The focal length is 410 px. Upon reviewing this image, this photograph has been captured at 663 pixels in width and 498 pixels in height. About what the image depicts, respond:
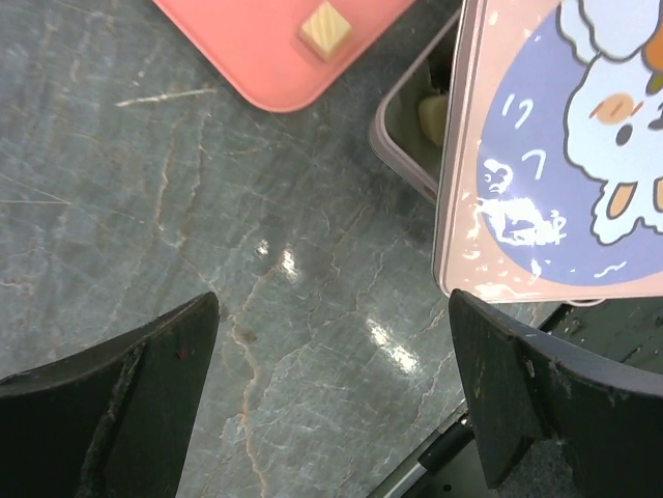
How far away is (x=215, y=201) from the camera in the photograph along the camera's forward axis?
28.4 cm

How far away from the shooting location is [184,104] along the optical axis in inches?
10.76

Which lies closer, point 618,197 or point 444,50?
point 618,197

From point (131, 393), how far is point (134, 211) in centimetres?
22.7

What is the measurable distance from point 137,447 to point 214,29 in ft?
0.849

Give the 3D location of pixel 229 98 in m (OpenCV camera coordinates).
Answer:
(-0.073, -0.103, 0.274)

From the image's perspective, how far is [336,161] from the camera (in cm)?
28.4

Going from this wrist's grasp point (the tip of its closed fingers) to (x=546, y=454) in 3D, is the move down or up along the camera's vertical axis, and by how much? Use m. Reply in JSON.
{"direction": "down", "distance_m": 0.023}

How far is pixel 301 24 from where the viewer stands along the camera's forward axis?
266 mm

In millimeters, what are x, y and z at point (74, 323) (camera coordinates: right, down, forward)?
(-192, 53, 294)

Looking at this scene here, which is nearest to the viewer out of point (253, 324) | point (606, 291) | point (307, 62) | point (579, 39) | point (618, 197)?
point (579, 39)

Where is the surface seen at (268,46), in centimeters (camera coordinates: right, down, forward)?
(-4.5, -13.5, 26.7)

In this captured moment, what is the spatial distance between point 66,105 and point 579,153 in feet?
1.021

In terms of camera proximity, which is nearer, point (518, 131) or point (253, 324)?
point (518, 131)

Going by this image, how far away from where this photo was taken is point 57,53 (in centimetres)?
26.5

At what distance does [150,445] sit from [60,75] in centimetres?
27.4

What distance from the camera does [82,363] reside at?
0.084 m

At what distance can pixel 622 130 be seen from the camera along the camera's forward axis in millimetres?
186

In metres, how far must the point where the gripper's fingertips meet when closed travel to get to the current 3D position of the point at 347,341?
0.163

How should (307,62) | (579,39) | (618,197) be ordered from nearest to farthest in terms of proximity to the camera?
(579,39)
(618,197)
(307,62)

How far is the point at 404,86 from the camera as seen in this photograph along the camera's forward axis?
0.783 feet

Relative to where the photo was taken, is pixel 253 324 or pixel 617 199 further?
pixel 253 324

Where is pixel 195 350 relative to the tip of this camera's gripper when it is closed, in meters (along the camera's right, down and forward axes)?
(-0.042, 0.012, -0.025)

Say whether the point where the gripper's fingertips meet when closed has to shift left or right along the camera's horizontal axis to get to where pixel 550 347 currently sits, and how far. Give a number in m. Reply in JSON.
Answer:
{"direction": "right", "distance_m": 0.050}

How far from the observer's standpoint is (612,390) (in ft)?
0.203

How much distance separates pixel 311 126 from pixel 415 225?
10.2 cm

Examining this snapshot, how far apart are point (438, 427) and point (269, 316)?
6.30 inches
